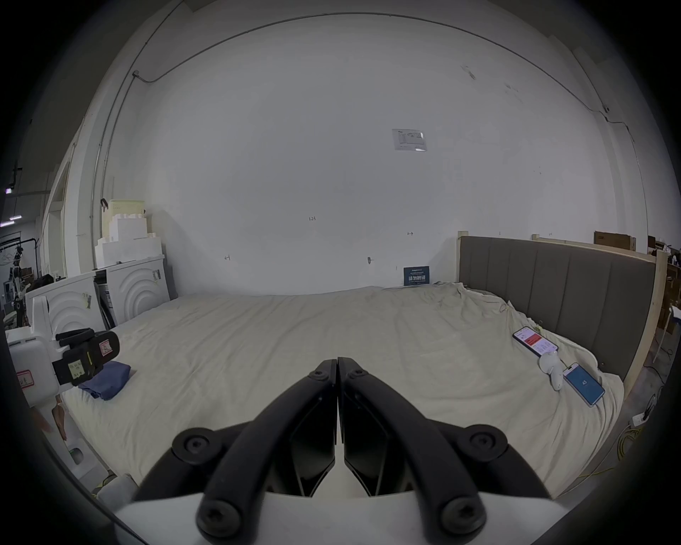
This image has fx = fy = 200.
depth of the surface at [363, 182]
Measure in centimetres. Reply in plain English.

The estimated depth of the surface at [363, 182] from the camera is 116 cm.

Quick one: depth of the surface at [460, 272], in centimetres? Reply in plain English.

The z-distance from the camera to the surface at [460, 272] is 110 cm.

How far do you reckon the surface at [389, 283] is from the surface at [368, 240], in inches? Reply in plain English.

The surface at [389, 283] and the surface at [368, 240] sit about 12 in from each other.

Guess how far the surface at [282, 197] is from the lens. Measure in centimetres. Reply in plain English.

The camera sees the surface at [282, 197] at a depth of 120 cm.

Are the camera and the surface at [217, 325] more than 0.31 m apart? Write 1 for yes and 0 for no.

1

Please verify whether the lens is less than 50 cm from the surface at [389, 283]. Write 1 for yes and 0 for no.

0

